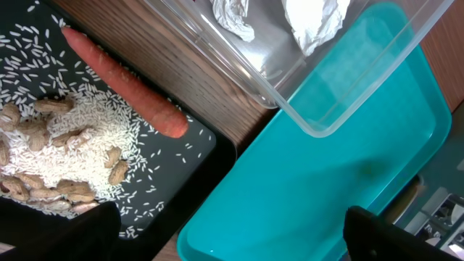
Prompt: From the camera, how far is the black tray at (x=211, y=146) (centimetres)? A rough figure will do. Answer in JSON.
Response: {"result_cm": 27}

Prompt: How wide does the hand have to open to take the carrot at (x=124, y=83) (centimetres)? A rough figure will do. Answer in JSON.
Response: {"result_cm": 2}

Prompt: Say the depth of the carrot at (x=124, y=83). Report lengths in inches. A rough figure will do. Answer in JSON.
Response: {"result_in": 8}

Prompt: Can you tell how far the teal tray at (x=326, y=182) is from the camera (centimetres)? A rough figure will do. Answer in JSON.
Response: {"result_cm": 36}

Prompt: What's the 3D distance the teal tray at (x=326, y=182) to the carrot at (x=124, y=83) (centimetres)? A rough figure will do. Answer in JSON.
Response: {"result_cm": 31}

